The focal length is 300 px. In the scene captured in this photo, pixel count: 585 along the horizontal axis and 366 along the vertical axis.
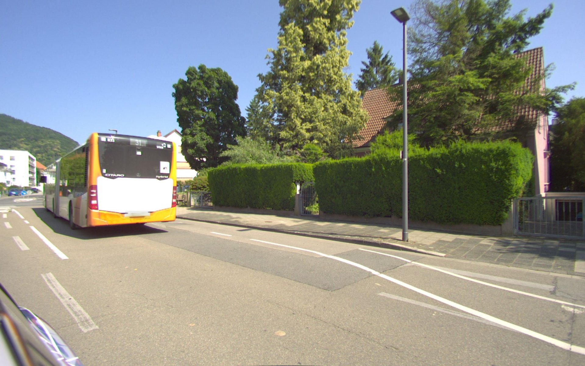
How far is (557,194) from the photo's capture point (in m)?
7.72

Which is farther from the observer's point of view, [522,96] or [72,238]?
[522,96]

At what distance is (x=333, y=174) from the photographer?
39.5ft

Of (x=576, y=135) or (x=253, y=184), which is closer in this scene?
(x=253, y=184)

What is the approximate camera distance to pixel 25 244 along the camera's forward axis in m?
7.92

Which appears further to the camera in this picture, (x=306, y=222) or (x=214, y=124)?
(x=214, y=124)

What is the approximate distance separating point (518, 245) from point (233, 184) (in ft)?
41.7

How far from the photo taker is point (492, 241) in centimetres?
752

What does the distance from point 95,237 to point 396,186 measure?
376 inches

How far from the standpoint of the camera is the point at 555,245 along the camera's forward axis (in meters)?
6.83

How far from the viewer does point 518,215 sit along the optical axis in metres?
8.26

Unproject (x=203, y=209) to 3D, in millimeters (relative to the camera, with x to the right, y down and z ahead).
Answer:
(-5306, 1669, 19182)

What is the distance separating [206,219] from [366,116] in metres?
16.6

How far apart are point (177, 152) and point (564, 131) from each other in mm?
32745

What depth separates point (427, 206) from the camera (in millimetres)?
9576

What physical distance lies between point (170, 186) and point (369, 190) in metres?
6.77

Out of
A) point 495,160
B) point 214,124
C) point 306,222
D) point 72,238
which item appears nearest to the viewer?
point 495,160

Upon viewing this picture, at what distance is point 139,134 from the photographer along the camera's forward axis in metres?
9.00

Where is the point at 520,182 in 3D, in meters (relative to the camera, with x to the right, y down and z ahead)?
(6.25, 0.01, 8.16)

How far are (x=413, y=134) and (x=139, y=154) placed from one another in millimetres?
10955

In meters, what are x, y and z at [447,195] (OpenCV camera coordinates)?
(4.81, 0.38, 9.15)

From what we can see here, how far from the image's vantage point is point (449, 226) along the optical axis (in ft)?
30.9

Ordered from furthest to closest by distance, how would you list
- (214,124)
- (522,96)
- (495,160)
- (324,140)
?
(214,124) → (324,140) → (522,96) → (495,160)
